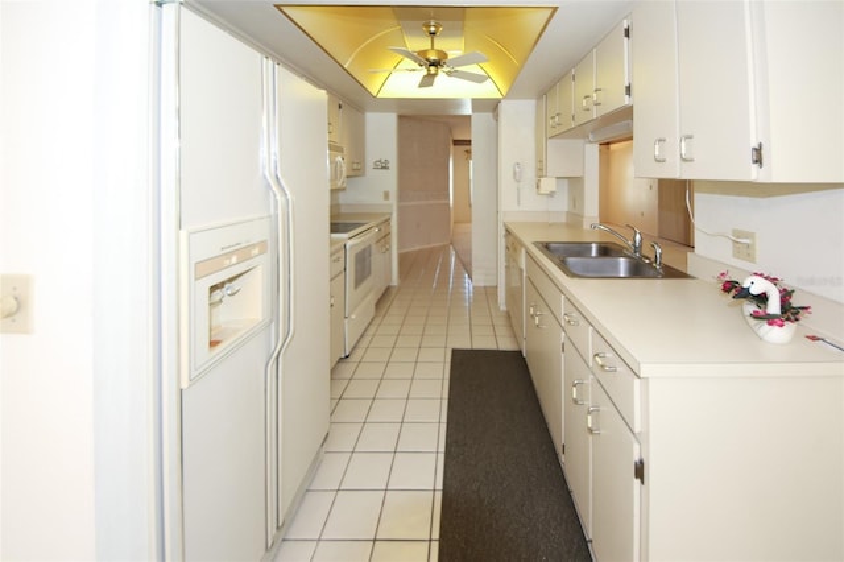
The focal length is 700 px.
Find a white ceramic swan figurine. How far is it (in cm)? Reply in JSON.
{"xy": [769, 310], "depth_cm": 165.7}
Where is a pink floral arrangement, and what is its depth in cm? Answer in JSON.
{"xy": [762, 300], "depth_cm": 168.9}
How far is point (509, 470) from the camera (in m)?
2.519
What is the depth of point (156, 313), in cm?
141.1
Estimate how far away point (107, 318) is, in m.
1.356
